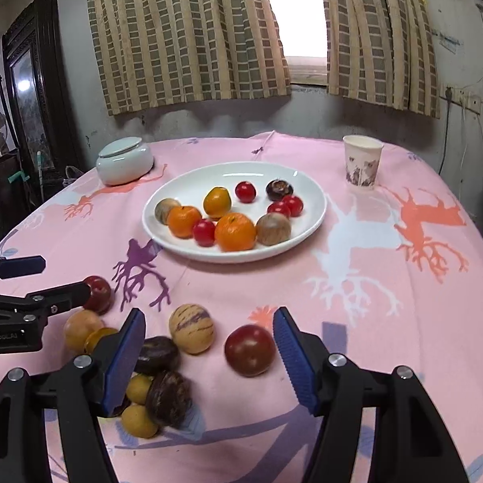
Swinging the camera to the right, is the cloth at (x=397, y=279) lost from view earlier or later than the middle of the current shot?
later
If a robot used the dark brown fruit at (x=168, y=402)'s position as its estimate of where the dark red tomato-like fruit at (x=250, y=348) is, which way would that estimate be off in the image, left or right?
left
